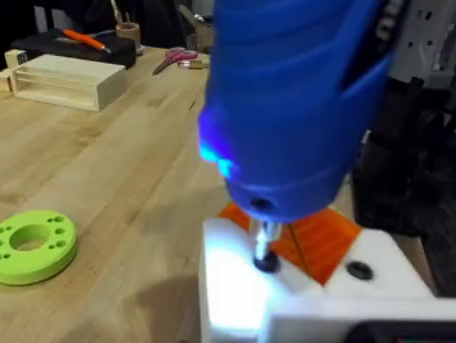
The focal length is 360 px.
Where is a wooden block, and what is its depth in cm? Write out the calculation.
Pixel: (68, 82)
Endpoints: (12, 73), (124, 90)
Size in pixels = √((124 - 12)² + (90 - 73)²) = 113 px
Real size ≈ 21.0 cm
Distance = focal length × real size / size in pixels = 360 × 21.0 / 113 = 66.9 cm
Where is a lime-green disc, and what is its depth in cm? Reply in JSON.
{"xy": [28, 246], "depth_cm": 37.1}
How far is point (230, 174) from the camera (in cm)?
10.3
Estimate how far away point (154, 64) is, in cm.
88.8
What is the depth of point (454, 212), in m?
1.587
